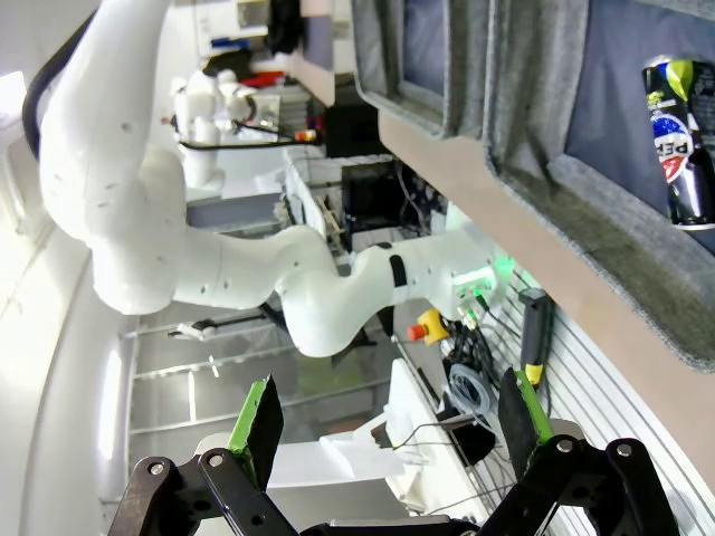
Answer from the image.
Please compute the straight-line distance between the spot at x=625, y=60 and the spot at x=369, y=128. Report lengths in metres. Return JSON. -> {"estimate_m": 1.557}
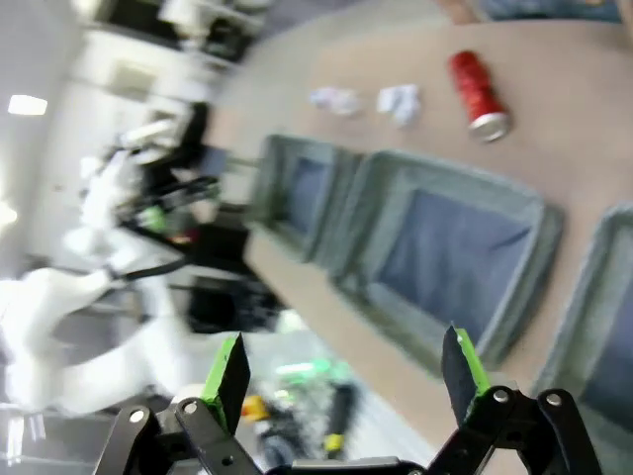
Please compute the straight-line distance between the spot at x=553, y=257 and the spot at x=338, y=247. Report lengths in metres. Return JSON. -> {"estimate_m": 0.307}
